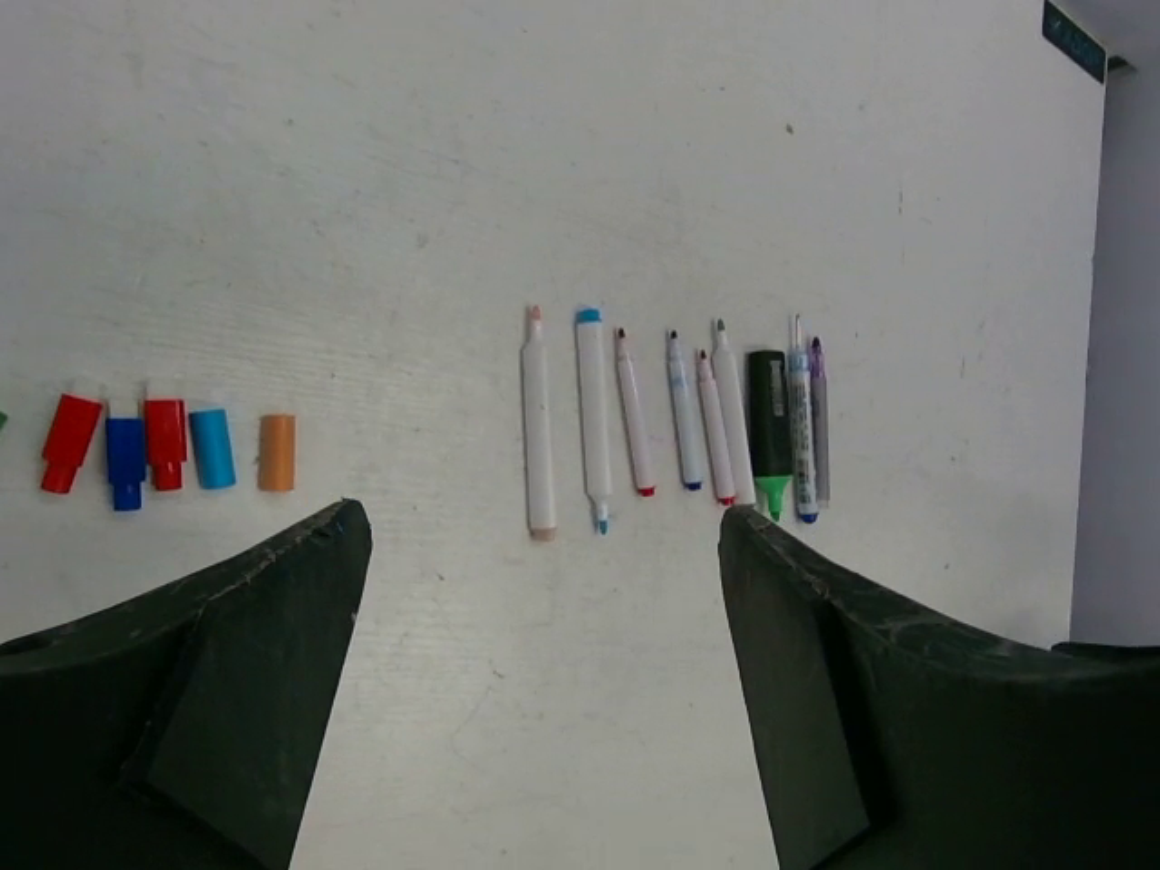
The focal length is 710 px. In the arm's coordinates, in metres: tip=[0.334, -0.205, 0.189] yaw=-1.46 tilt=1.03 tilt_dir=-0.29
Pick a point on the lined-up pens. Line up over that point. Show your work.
Lined-up pens: pixel (593, 417)
Going straight down, the gripper lands at: (331, 492)
Error right in the picture ≈ 0.124 m
Error up in the picture ≈ 0.036 m
Picture right, in the arm's axes = (cos(yaw), sin(yaw)) = (cos(-1.46), sin(-1.46)) = (0.111, -0.994)
Picture up, in the arm's axes = (-sin(yaw), cos(yaw)) = (0.994, 0.111)
Move = error right * picture right + error up * picture up = 0.124 * (0.111, -0.994) + 0.036 * (0.994, 0.111) = (0.050, -0.119) m
Target = tip + move = (0.334, -0.205) + (0.050, -0.119) = (0.384, -0.324) m
Distance to move = sqrt(0.050^2 + (-0.119)^2) = 0.129 m
Lined up before the move (within 0.02 m)? 0.129 >= 0.02, so no
